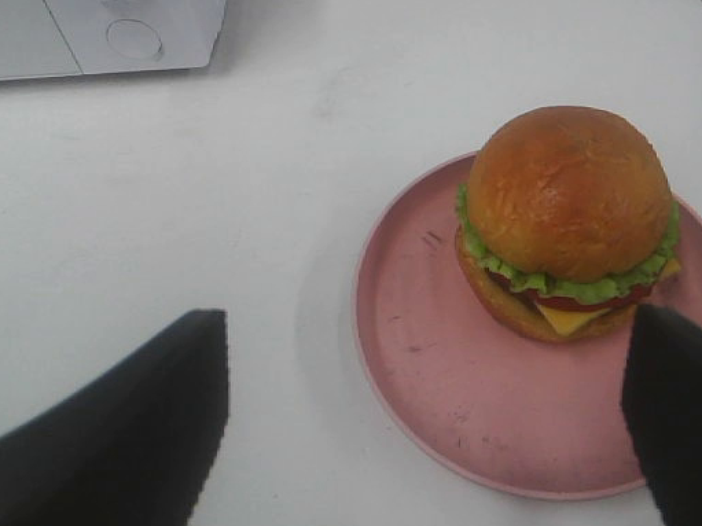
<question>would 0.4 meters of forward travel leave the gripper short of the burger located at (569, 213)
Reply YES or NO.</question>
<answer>NO</answer>
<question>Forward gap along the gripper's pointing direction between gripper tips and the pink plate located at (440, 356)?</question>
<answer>~20.2 centimeters</answer>
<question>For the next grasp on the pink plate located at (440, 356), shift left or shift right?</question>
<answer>right</answer>
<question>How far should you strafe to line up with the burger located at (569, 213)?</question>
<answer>6.7 centimeters right</answer>
